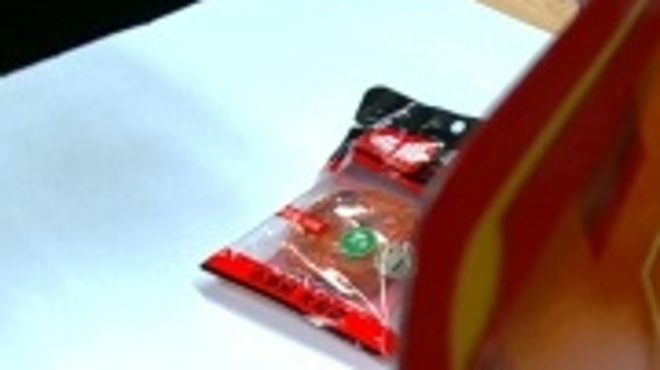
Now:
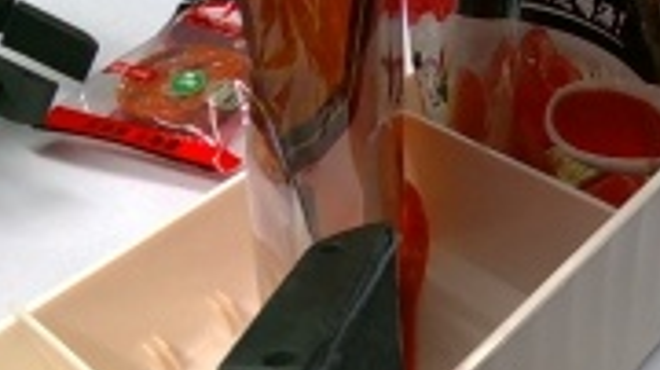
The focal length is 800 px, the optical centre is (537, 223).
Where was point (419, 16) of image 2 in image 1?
hidden
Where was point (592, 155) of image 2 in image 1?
out of view
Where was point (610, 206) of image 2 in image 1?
out of view
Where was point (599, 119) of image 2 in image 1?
out of view
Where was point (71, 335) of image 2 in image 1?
out of view
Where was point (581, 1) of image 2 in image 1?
out of view
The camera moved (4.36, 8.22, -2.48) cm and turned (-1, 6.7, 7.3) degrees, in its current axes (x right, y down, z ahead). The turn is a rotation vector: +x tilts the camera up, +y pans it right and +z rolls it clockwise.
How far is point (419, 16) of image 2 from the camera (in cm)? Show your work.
Same point in image 1: hidden, so can't triangulate
Depth by eye ~ 29.3 cm
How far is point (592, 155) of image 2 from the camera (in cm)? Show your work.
Same point in image 1: out of view, so can't triangulate
Depth by eye ~ 23.2 cm
